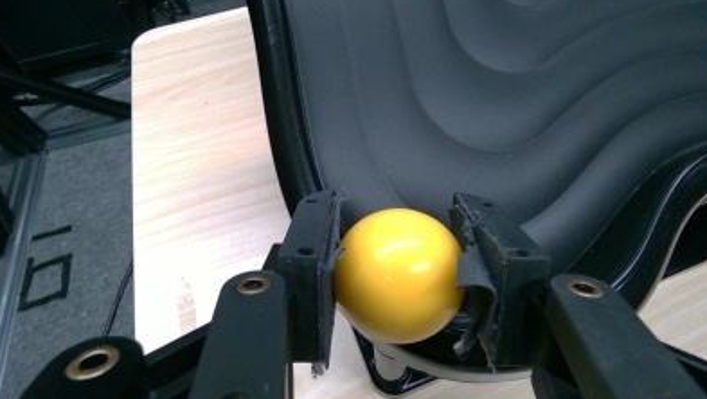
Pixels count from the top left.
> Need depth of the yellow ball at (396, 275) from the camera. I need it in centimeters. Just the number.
8.4
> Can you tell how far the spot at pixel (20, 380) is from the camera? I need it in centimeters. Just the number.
83.1
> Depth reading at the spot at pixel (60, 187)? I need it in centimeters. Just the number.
111.1
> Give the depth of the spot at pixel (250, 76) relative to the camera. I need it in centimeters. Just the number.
34.4
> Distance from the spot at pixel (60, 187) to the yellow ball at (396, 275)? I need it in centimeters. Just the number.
132.5
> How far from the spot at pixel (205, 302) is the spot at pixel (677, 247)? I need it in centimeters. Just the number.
28.0
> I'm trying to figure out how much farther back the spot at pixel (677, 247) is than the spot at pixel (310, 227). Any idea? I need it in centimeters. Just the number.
13.5
